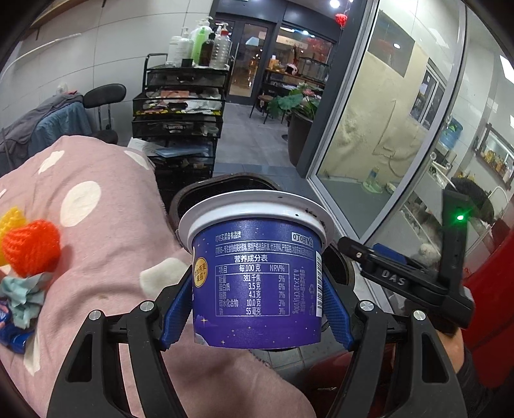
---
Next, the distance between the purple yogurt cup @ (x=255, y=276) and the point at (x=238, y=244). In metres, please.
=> 0.015 metres
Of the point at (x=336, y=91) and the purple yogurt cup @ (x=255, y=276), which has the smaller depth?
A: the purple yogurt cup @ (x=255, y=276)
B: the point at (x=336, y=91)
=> A
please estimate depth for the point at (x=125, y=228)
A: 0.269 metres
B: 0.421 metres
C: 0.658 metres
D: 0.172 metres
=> D
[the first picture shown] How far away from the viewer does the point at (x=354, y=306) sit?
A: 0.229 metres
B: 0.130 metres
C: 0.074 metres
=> C
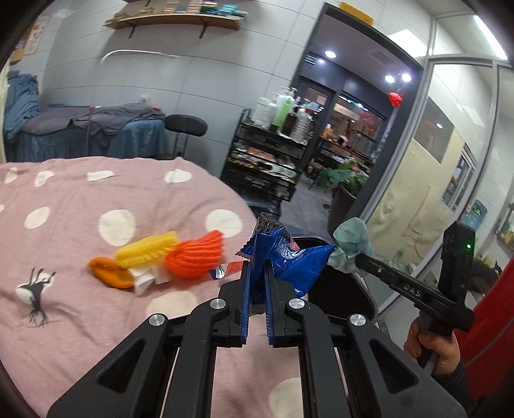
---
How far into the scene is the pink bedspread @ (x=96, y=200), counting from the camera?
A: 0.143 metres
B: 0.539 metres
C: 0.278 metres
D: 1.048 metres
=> C
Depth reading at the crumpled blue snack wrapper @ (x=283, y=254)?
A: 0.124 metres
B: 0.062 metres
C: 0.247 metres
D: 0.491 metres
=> A
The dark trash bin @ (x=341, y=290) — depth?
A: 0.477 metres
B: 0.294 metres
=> A
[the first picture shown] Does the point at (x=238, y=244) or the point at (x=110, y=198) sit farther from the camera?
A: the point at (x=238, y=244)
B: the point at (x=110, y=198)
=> B
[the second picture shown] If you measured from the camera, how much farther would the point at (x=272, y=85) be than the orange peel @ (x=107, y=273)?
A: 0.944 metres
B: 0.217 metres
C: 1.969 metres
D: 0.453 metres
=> A
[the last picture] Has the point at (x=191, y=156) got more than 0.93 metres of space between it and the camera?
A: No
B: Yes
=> B
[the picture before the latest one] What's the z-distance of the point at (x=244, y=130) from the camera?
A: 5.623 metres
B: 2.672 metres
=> B
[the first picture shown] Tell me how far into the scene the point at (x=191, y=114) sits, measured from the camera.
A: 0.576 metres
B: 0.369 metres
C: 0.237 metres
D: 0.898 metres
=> A
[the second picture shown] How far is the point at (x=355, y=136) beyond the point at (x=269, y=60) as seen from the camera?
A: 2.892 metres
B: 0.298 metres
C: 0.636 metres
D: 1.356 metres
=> A
